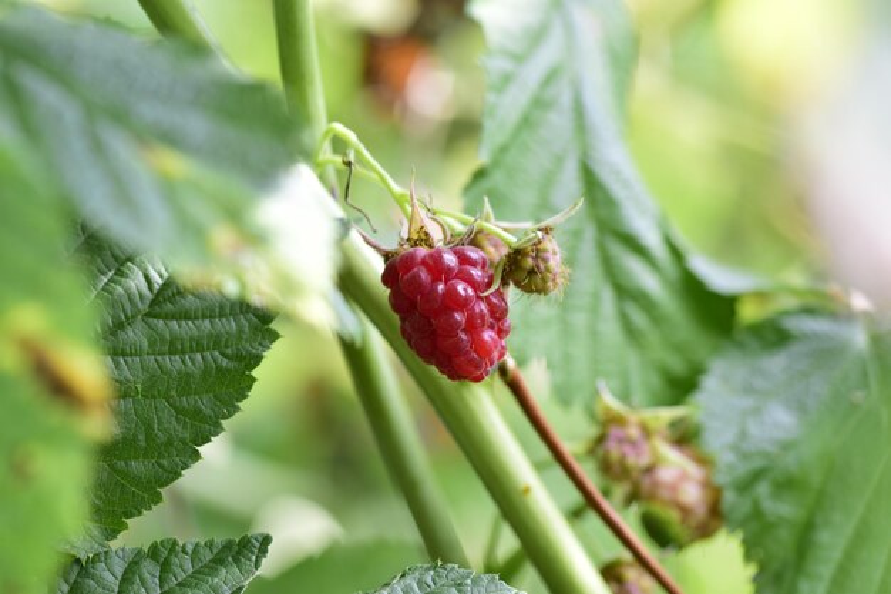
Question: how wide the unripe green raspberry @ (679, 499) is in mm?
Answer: 14 mm

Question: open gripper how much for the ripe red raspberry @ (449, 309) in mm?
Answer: 14 mm

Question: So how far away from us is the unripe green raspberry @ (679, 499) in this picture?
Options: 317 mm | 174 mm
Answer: 317 mm

